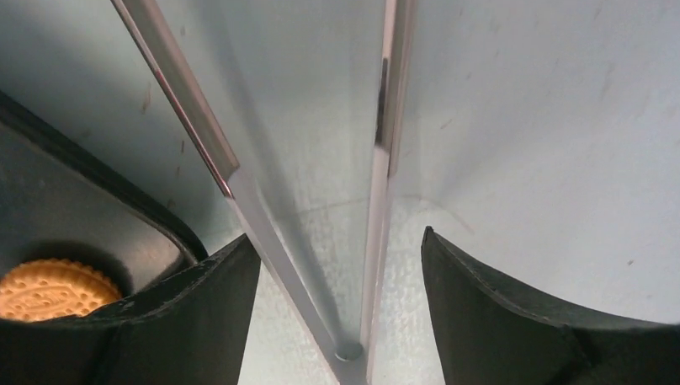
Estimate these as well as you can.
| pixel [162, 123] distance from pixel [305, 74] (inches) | 2 |
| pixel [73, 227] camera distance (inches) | 6 |
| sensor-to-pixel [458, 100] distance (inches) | 5 |
